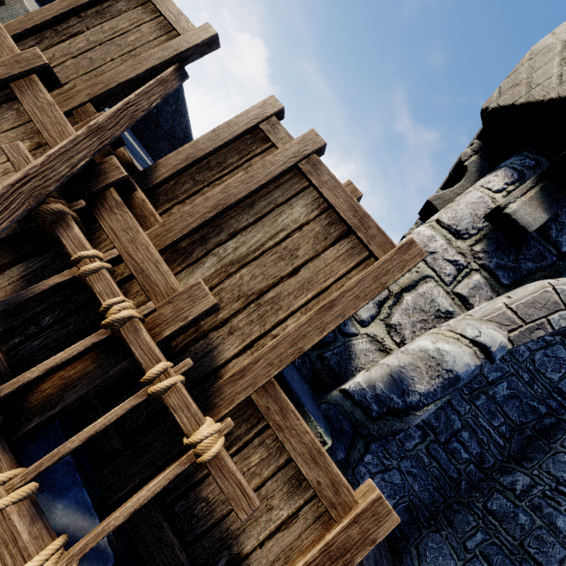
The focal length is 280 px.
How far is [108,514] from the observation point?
1430 mm

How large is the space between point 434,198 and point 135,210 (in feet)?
9.00

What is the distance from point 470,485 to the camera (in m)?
5.23

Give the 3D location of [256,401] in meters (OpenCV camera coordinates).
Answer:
(-0.14, 0.65, 1.56)

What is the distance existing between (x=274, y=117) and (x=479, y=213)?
6.20 feet

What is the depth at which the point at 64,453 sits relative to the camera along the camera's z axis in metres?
1.11

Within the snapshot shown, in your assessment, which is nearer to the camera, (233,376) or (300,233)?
(233,376)

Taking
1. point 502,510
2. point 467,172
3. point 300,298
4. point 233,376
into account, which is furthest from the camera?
point 502,510

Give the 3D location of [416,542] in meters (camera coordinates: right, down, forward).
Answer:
(2.39, 4.63, 5.05)

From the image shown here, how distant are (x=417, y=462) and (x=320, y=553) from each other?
17.3 feet

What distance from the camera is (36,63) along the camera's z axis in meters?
1.80

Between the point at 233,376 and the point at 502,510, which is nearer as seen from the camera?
the point at 233,376

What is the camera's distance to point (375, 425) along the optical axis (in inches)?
76.1

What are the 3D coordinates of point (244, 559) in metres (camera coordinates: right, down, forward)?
(-0.19, 1.39, 1.42)

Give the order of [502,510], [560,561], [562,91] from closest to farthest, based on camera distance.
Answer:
[562,91] → [560,561] → [502,510]

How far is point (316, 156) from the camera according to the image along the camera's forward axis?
1.95 m

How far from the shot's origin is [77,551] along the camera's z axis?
1022 millimetres

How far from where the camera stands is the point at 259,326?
169 centimetres

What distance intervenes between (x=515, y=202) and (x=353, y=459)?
227cm

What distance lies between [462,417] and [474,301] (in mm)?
4541

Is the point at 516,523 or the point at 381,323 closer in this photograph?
the point at 381,323

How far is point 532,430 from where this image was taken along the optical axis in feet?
17.3

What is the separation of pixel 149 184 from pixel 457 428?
259 inches
